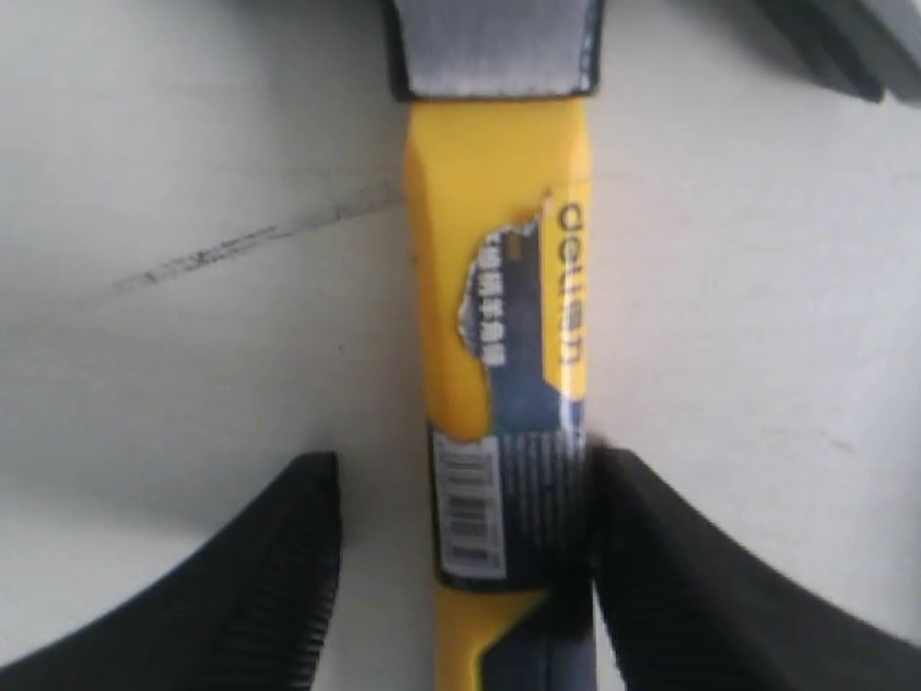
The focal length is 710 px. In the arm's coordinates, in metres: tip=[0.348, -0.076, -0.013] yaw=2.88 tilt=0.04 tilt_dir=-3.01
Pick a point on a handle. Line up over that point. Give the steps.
Handle: pixel (491, 166)
Spot straight below the gripper: (468, 502)
Offset right in the picture ≈ 0.002 m
Offset up in the picture ≈ 0.058 m
Picture right, in the arm's axes = (cos(yaw), sin(yaw)) = (cos(2.88), sin(2.88)) = (-0.966, 0.259)
Picture up, in the arm's axes = (-sin(yaw), cos(yaw)) = (-0.259, -0.966)
Move = offset right * picture right + offset up * picture up = 0.002 * (-0.966, 0.259) + 0.058 * (-0.259, -0.966) = (-0.017, -0.056) m
Target = tip + move = (0.348, -0.076) + (-0.017, -0.056) = (0.331, -0.132) m
Distance to move = sqrt((-0.017)^2 + (-0.056)^2) = 0.059 m
Lined up before moving (within 0.02 m)? 0.059 >= 0.02, so no
